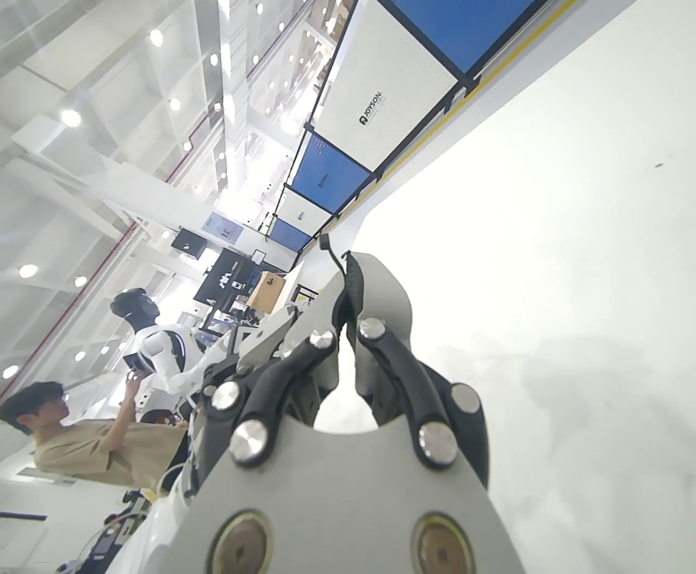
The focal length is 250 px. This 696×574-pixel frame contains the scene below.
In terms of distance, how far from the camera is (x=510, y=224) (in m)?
0.246

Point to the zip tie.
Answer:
(324, 242)

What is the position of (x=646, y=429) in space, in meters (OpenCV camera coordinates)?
(0.138, 0.078, 0.118)

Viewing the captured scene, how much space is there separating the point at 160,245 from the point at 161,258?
8.97 inches

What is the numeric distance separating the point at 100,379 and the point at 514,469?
20.546ft

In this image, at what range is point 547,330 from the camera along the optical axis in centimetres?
17.4

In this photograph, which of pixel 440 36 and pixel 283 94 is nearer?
pixel 440 36

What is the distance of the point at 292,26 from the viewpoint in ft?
14.545

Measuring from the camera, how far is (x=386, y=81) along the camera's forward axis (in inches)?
74.13

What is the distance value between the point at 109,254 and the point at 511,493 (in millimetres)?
5503

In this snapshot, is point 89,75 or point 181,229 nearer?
point 89,75

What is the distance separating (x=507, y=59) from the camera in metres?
1.526

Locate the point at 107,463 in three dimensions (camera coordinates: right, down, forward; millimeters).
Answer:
(-1227, 924, 1142)

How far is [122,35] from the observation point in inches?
97.25

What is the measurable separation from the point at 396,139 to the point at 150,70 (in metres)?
3.316

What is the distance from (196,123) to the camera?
13.613ft

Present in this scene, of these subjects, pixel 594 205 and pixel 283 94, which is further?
pixel 283 94

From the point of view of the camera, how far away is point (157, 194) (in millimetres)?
3198
